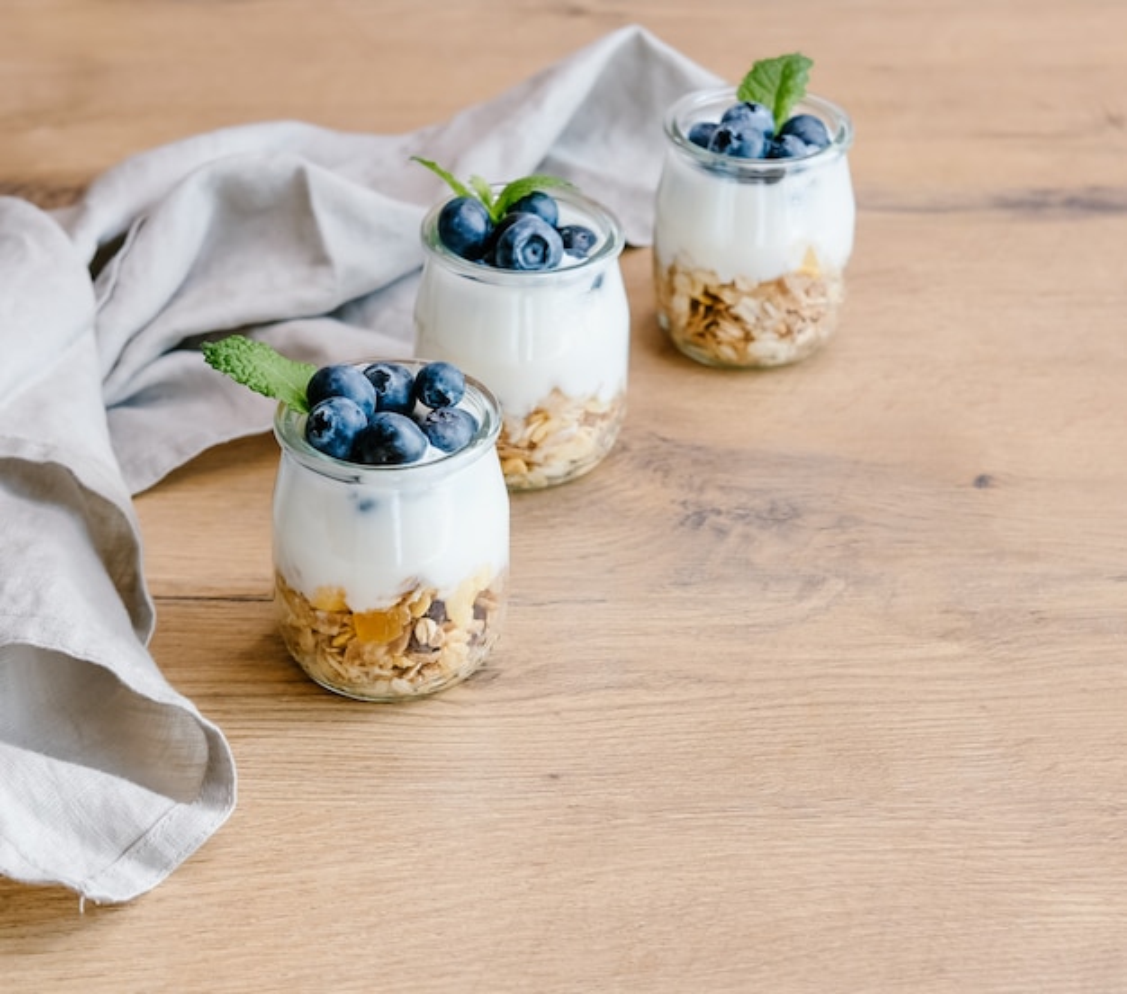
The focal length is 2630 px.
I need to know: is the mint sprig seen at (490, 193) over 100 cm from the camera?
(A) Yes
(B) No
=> B
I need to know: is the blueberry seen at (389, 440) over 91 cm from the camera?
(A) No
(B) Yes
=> A
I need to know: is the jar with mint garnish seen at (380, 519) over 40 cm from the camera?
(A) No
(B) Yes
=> B
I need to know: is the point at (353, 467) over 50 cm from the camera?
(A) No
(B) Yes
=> B
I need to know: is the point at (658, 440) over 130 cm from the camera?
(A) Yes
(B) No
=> B
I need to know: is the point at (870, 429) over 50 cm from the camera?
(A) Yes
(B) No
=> A
